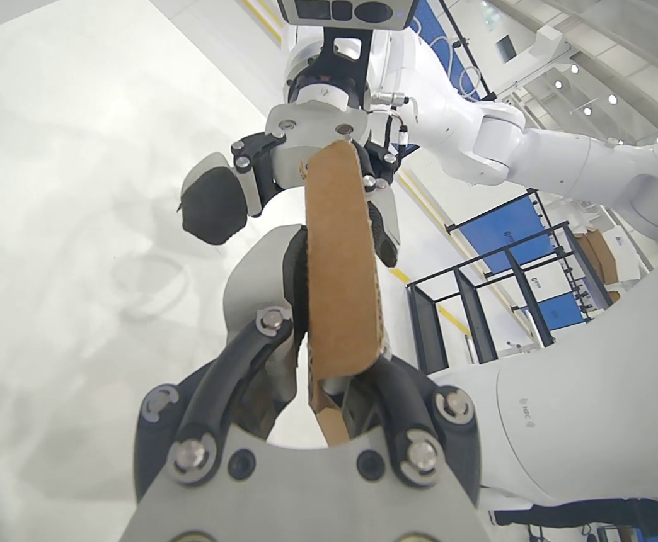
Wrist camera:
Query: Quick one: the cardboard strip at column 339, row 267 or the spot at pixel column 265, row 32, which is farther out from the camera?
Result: spot at pixel column 265, row 32
